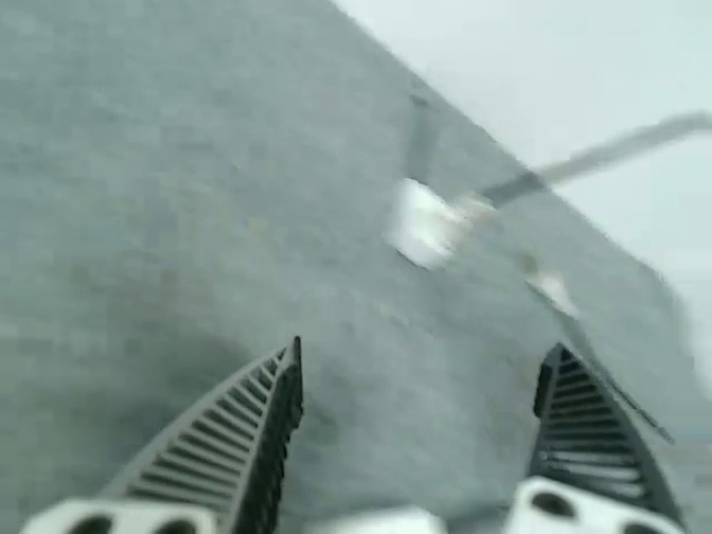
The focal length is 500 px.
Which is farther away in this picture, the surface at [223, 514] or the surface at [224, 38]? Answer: The surface at [224, 38]
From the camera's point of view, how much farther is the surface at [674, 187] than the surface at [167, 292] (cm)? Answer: 34.1cm
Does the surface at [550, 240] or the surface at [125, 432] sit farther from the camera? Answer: The surface at [550, 240]
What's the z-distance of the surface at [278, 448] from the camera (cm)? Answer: 10.1cm
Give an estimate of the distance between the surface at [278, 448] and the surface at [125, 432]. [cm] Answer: 6.3cm
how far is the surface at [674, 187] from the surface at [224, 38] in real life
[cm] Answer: 47.1cm
